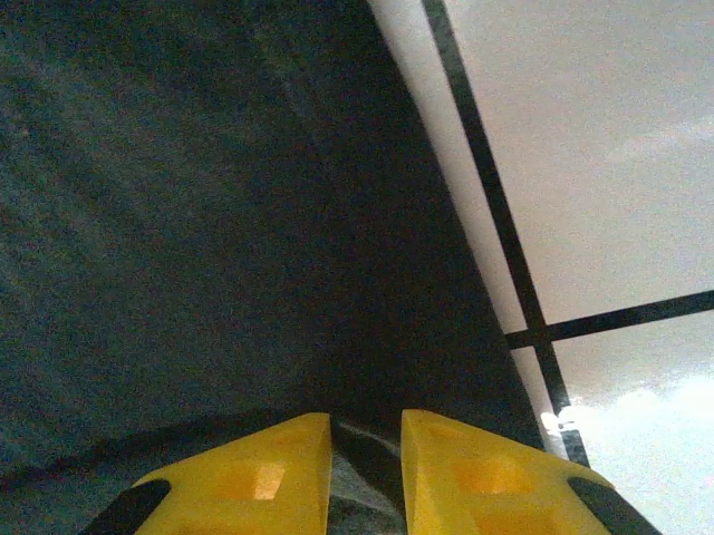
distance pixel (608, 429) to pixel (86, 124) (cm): 14.5
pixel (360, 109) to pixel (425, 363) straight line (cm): 5.9
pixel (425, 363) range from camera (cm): 10.4
